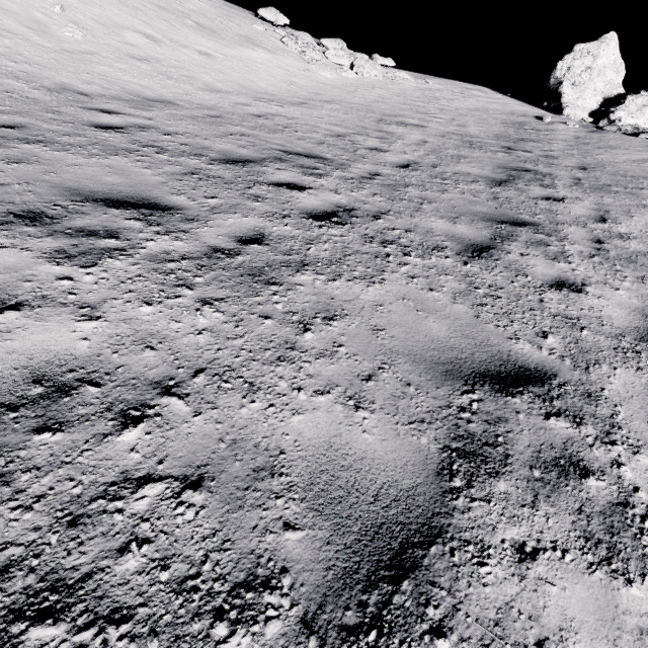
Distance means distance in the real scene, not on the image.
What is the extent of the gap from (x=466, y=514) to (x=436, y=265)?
9.58ft

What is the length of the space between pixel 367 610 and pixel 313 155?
281 inches

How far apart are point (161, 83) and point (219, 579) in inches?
435

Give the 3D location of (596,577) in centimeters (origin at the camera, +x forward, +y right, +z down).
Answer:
(158, 133, 124)

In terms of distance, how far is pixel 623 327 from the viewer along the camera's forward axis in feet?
11.8

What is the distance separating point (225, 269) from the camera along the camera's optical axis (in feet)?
9.96

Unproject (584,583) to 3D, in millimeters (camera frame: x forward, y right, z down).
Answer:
(1549, 1246, 1241)

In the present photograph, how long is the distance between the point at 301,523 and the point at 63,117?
7.09m

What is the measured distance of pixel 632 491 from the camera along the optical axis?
1991 mm

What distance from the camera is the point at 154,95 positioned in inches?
308

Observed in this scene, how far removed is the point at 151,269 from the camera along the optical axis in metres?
2.79

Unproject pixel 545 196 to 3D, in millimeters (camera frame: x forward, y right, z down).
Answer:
(7090, 4841, -2781)

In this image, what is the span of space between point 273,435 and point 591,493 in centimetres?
192

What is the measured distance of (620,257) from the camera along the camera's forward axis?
5129 millimetres

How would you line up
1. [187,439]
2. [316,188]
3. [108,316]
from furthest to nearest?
1. [316,188]
2. [108,316]
3. [187,439]

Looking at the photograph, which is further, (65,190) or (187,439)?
(65,190)

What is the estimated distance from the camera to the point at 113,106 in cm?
643

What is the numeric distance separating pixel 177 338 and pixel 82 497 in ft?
3.52

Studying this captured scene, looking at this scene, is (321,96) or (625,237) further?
(321,96)

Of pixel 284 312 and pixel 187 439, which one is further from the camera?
pixel 284 312

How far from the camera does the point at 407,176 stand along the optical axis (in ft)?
22.9

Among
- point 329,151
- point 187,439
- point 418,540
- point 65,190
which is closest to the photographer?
point 418,540

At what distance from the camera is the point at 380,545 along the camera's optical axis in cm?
151
